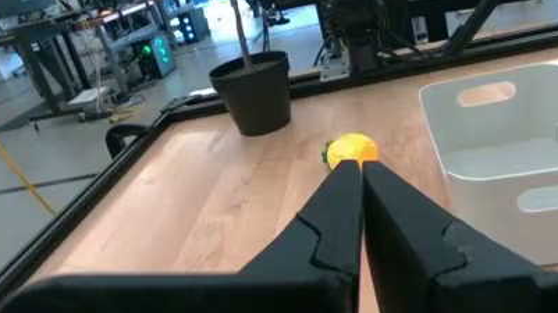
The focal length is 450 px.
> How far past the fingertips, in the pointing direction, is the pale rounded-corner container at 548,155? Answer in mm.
299 mm
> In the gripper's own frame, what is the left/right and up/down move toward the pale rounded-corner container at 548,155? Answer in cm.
21 cm right, 14 cm down
